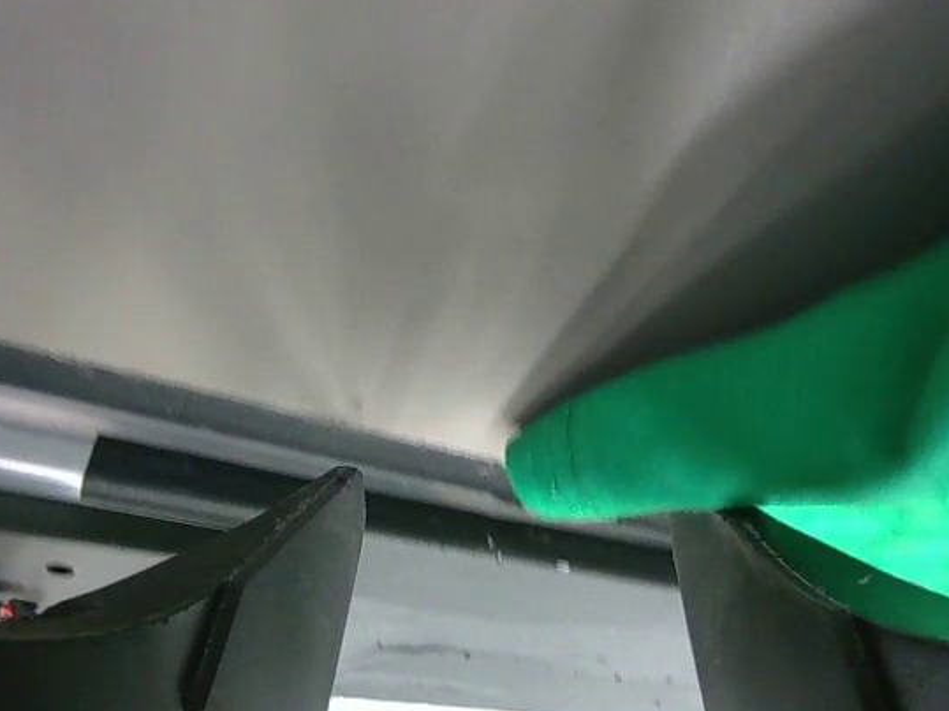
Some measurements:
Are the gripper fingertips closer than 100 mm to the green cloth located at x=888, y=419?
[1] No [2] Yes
[2] Yes
